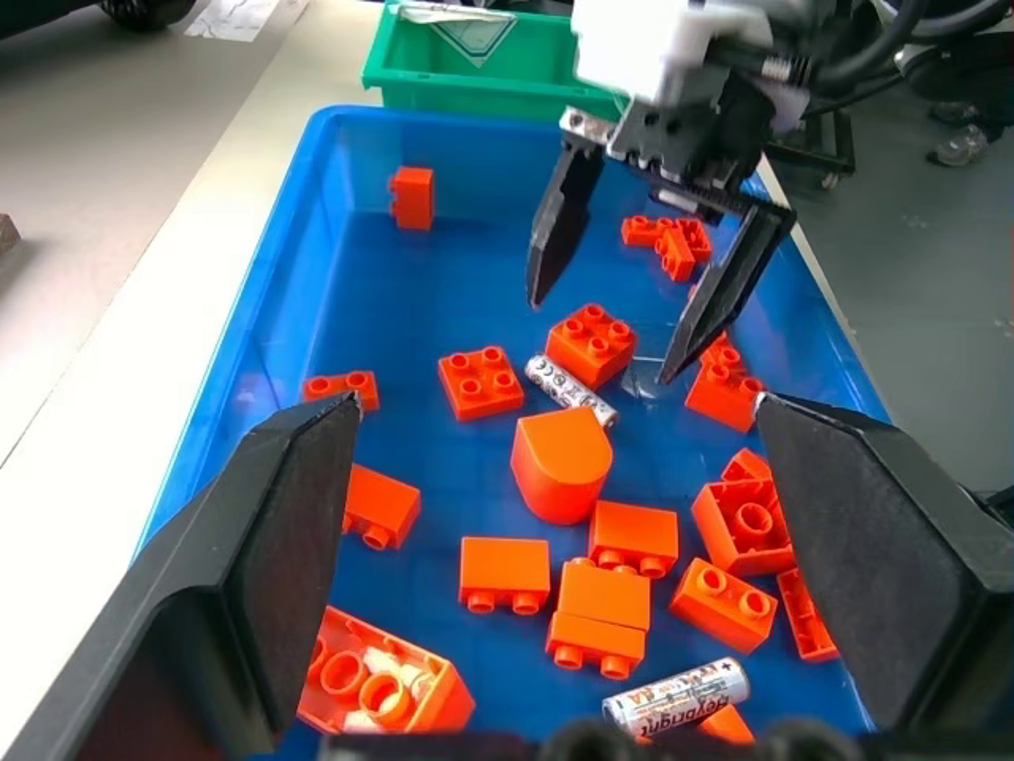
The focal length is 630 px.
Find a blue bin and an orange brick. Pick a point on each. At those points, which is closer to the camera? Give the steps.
Blue bin: at (346, 292), depth ≈ 30.5 cm
Orange brick: at (713, 601), depth ≈ 20.0 cm
Depths: 20.0 < 30.5
Closer: orange brick
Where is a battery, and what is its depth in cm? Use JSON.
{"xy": [674, 701], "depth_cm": 18.2}
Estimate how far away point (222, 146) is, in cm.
38.8
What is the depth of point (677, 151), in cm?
21.8
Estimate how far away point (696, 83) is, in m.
0.196
